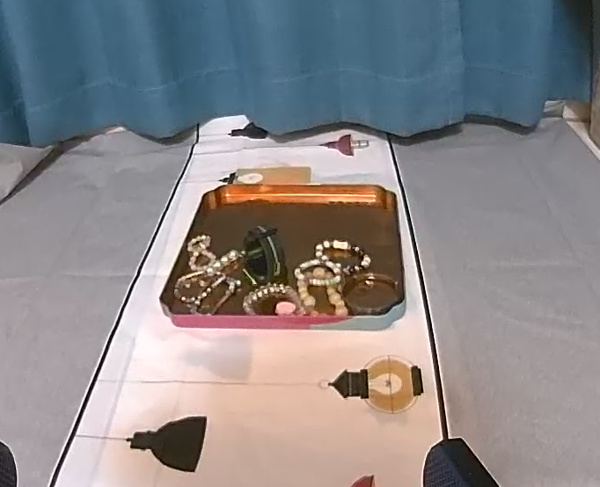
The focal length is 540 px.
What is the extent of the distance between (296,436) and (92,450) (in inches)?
6.95

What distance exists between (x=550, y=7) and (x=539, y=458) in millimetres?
629

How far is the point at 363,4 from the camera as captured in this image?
72.6 cm

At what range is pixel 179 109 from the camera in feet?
2.860

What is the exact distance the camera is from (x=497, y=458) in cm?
39.0

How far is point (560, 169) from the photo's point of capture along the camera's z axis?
74.2cm

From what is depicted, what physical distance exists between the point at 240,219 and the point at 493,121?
0.497 meters

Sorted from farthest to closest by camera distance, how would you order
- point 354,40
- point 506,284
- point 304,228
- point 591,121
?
point 591,121, point 354,40, point 304,228, point 506,284

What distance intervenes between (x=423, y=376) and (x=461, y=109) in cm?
48.8

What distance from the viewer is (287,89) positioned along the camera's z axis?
0.809 meters

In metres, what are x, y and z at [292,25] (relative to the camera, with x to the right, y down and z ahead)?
(-0.003, -0.321, 0.754)

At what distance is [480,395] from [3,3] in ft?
2.815

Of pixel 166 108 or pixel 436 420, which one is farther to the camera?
pixel 166 108

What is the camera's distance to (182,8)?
79.6 centimetres

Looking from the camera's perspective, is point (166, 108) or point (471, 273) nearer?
point (471, 273)

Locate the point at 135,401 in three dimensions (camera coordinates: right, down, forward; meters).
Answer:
(-0.147, 0.143, 0.460)

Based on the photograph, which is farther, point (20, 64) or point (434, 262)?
point (20, 64)

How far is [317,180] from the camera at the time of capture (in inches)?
30.07

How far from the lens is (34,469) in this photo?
1.303 feet

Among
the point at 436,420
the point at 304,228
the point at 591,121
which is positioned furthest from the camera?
the point at 591,121

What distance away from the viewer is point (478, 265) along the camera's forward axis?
0.585 meters

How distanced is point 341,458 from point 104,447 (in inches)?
7.93

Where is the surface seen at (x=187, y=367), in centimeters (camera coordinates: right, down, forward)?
(-10.4, 11.7, 49.3)
